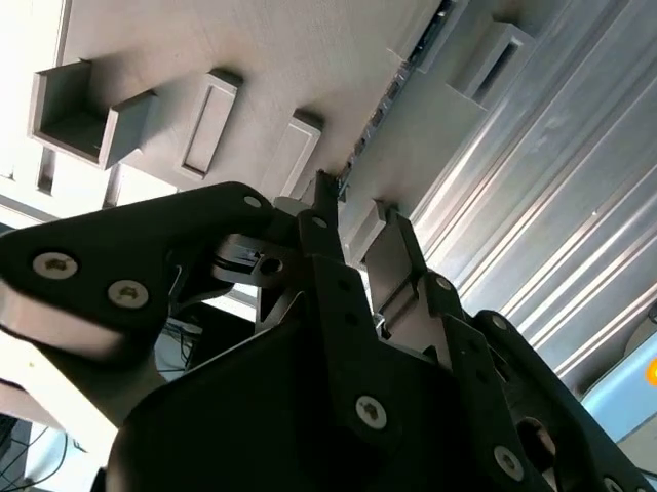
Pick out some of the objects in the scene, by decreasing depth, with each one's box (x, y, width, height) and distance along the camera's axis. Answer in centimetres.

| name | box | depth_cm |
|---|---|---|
| light blue object | [582, 333, 75, 109] | 28.9 |
| gray rectangular metal block | [345, 200, 41, 66] | 24.3 |
| gray rectangular metal block | [269, 111, 53, 85] | 21.9 |
| gray rectangular metal block | [177, 69, 65, 111] | 20.8 |
| gray rectangular metal block | [29, 61, 126, 109] | 20.4 |
| gray rectangular metal block | [450, 22, 84, 87] | 18.2 |

